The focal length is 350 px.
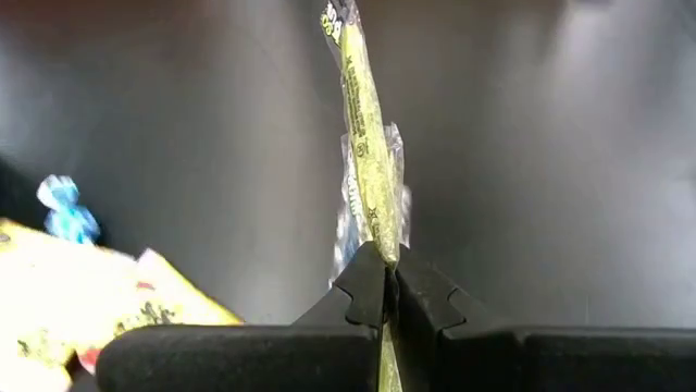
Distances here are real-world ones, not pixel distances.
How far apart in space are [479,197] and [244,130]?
5.96 inches

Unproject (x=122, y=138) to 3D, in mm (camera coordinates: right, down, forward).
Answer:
(-150, -40, 229)

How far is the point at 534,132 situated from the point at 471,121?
0.128 feet

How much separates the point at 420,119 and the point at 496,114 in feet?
0.162

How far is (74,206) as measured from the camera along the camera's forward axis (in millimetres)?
197

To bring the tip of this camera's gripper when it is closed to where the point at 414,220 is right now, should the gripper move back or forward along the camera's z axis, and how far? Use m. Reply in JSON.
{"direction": "forward", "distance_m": 0.087}

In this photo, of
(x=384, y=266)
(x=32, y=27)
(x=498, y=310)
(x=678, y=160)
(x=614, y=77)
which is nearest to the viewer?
(x=384, y=266)

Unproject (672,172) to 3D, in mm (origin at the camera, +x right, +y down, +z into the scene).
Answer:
(189, -16, 205)

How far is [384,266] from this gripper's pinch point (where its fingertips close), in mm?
23

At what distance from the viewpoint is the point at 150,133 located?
0.229 m

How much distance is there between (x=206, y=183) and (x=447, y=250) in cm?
14.6

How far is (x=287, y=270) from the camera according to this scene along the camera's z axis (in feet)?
0.614

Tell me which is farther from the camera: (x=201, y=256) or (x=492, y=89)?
(x=492, y=89)

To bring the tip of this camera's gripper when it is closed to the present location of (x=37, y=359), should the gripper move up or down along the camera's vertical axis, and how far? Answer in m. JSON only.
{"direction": "down", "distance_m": 0.055}

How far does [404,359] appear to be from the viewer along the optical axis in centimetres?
8.2

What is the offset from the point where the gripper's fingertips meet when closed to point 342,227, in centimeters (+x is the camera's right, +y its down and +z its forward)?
(-1.5, -0.4, 8.6)

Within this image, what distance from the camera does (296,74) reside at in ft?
0.811

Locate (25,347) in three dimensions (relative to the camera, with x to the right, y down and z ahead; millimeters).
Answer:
(-152, 69, 163)

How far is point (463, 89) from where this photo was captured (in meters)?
0.236

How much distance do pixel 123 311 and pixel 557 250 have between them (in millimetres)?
220

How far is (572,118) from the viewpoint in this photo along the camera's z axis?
22.4 cm

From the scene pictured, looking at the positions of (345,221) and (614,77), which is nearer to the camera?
(345,221)

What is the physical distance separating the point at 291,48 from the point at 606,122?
218 millimetres

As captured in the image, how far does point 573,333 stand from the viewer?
0.117ft

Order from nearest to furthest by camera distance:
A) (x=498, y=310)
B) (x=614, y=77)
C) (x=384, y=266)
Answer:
(x=384, y=266) < (x=498, y=310) < (x=614, y=77)

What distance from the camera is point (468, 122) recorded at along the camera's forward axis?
224 millimetres

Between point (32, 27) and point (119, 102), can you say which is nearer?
point (119, 102)
